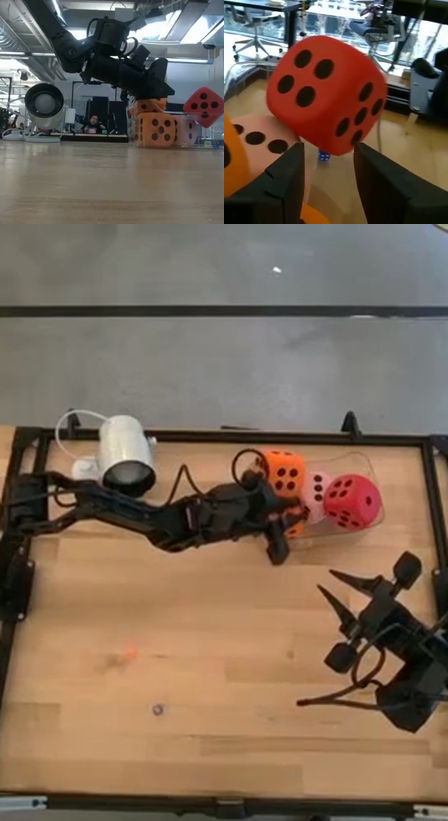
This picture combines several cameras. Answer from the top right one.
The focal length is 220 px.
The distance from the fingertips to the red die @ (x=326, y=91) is 66mm.
